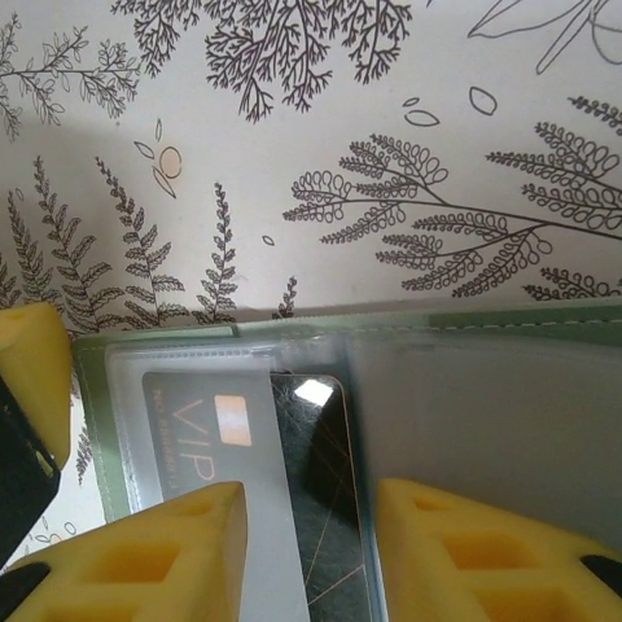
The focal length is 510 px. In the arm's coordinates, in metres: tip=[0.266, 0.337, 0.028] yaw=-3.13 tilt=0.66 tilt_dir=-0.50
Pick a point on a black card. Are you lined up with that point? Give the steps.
Black card: pixel (323, 517)
Spot straight below the gripper: (345, 477)
Error right in the image ≈ -0.005 m
Error up in the image ≈ -0.011 m
Image right, in the arm's axes = (cos(yaw), sin(yaw)) = (cos(-3.13), sin(-3.13)) = (-1.000, -0.012)
Image up, in the arm's axes = (-sin(yaw), cos(yaw)) = (0.012, -1.000)
Move = error right · image right + error up · image up = -0.005 · (-1.000, -0.012) + (-0.011) · (0.012, -1.000) = (0.005, 0.011) m
Goal = tip + move = (0.266, 0.337) + (0.005, 0.011) = (0.271, 0.348) m
Length of the move = √(0.005² + 0.011²) = 0.012 m
Lined up (within 0.02 m)? 0.012 < 0.02, so yes
